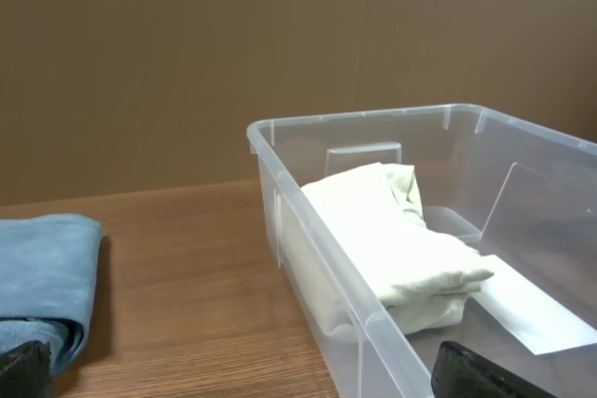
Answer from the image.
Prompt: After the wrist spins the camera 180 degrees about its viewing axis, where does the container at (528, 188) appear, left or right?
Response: left

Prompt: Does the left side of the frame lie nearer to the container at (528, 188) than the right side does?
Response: no

